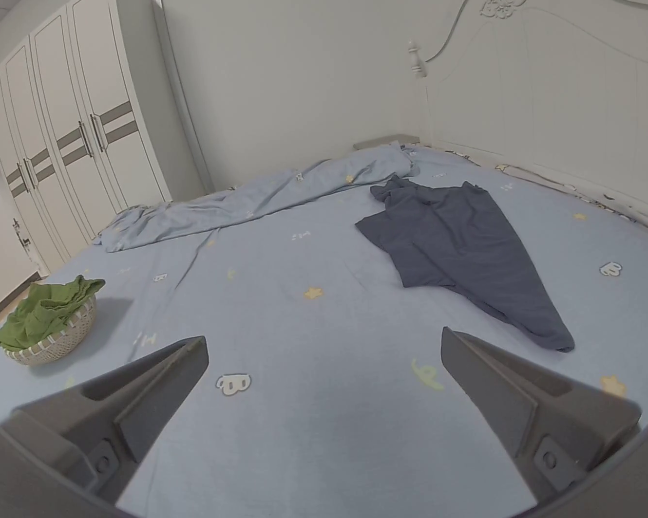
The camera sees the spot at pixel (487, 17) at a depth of 0.49m.
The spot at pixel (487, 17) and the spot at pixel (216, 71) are 1.69m apart.
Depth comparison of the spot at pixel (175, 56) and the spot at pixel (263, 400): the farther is the spot at pixel (175, 56).
